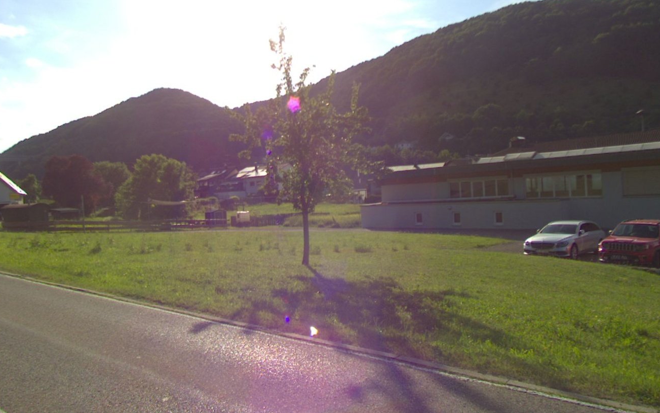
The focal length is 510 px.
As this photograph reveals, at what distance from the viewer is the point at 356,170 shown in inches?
612

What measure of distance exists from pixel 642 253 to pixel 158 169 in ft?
184

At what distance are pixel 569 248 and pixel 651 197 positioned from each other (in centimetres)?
1506

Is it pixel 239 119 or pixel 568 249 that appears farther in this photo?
pixel 568 249

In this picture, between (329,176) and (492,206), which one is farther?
(492,206)

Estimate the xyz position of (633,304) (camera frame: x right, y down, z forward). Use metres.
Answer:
(5.54, 1.75, 10.09)

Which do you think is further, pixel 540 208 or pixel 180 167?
pixel 180 167

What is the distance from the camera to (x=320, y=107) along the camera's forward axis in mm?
14817

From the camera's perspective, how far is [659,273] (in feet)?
56.8

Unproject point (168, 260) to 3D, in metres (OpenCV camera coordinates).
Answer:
(-4.97, 1.63, 15.13)

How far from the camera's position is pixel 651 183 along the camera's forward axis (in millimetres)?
32818

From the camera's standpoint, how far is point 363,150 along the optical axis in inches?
623

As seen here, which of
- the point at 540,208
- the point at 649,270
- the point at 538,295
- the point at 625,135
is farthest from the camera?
the point at 625,135

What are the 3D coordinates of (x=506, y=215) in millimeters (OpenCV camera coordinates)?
(12194, 547, 37140)

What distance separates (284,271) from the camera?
1286 cm

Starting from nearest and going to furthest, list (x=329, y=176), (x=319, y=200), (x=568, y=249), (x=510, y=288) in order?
(x=510, y=288), (x=319, y=200), (x=329, y=176), (x=568, y=249)

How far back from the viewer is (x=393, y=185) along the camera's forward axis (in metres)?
46.0

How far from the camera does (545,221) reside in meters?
35.6

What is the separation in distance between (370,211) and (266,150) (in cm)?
3044

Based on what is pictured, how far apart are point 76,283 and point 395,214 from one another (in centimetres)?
3503

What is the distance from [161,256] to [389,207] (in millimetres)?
28383

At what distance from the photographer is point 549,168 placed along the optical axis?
120ft

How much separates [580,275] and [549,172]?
75.7 ft
